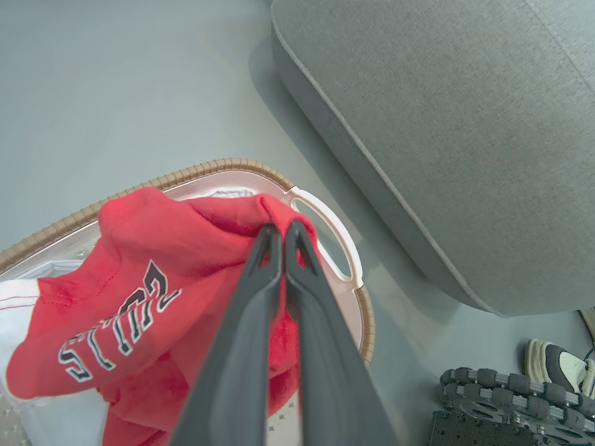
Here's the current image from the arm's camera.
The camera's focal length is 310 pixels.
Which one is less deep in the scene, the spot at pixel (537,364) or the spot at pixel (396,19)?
the spot at pixel (396,19)
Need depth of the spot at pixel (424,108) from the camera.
approx. 33.4 centimetres
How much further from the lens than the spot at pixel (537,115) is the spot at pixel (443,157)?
approx. 6.3 centimetres
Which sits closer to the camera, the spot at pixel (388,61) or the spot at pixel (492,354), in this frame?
the spot at pixel (388,61)
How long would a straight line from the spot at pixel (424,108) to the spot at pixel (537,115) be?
approx. 10.1 centimetres
